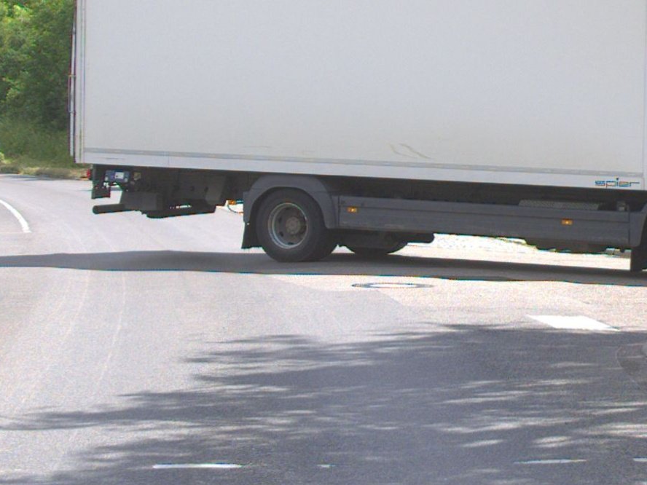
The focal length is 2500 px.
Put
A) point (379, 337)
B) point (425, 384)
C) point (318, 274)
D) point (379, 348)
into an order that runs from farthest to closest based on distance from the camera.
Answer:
point (318, 274), point (379, 337), point (379, 348), point (425, 384)

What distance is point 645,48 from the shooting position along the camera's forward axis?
25.8m

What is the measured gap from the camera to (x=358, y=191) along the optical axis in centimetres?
2850

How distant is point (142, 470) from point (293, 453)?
33.1 inches

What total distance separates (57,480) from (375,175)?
17.0m

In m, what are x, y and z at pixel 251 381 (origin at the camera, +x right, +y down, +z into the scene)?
(-0.42, 0.81, 14.67)

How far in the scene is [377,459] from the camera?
11218 millimetres

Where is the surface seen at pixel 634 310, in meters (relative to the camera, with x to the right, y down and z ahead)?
(2.63, 0.57, 21.07)

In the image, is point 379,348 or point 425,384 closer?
point 425,384

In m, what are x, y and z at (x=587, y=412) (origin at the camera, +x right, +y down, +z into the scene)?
(1.36, 0.87, 12.85)

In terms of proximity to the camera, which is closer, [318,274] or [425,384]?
[425,384]

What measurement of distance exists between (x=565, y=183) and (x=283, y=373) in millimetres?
11522

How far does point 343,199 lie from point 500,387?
45.4 ft

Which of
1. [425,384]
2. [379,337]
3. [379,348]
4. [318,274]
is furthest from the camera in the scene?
[318,274]

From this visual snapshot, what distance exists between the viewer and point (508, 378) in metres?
14.8

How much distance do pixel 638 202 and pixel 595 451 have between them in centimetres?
1559

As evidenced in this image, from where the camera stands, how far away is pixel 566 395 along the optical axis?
13664mm

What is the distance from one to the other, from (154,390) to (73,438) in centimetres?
206

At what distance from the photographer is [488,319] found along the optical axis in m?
19.4

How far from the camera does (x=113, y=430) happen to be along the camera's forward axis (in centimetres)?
1247

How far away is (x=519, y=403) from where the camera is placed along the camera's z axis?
1331 cm

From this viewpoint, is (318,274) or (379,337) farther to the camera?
(318,274)

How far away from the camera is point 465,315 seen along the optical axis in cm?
1983
